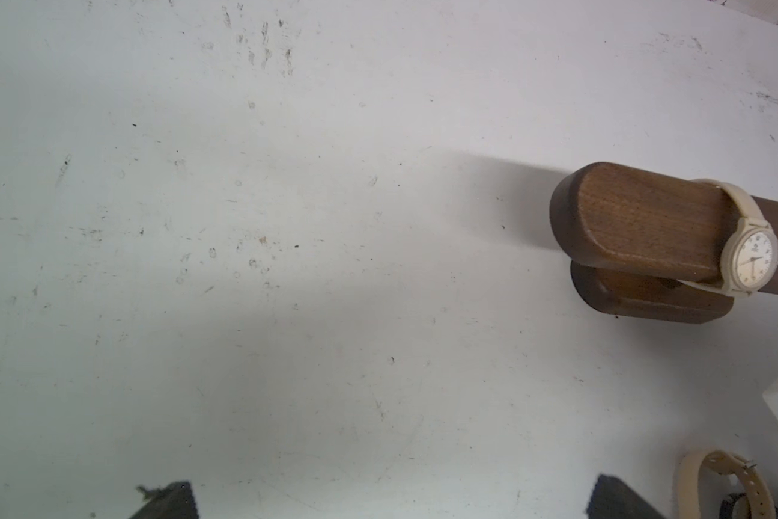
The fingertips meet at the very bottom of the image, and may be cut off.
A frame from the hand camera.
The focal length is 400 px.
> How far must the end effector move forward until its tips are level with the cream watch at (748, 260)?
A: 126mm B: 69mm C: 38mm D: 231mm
A: 126mm
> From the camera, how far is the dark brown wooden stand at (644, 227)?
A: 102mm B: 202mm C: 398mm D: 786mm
B: 202mm
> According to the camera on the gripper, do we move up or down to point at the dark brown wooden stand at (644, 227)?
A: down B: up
B: up
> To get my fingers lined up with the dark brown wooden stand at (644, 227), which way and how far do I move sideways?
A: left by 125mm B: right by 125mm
B: right by 125mm
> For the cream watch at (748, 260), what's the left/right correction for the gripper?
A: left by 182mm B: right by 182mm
B: right by 182mm
